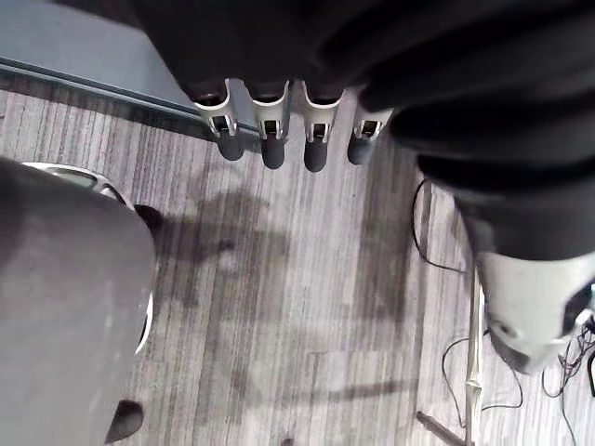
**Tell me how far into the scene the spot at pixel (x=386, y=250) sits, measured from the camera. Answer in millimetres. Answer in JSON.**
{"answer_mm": 792}

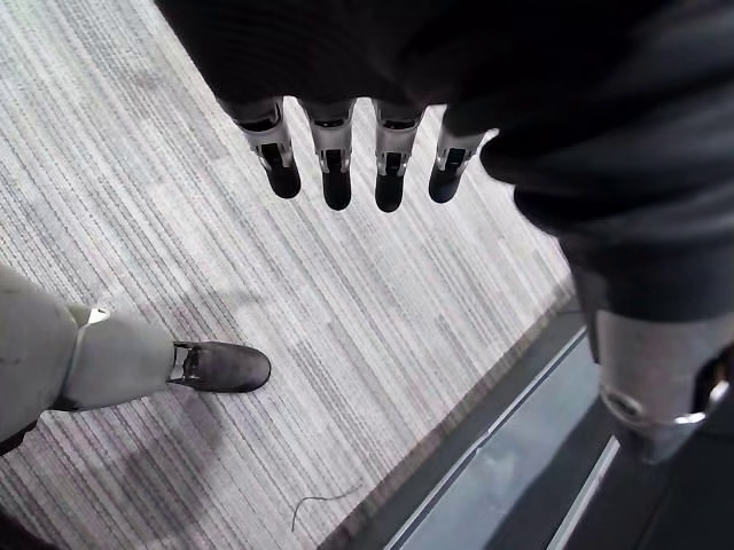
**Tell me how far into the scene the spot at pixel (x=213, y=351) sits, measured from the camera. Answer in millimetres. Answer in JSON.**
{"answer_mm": 444}

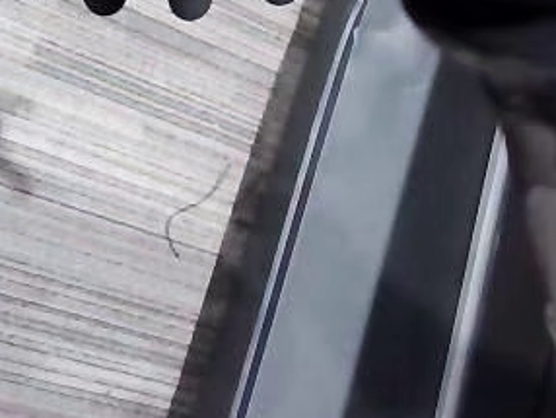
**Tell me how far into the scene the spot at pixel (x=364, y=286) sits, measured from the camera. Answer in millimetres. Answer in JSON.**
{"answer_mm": 595}

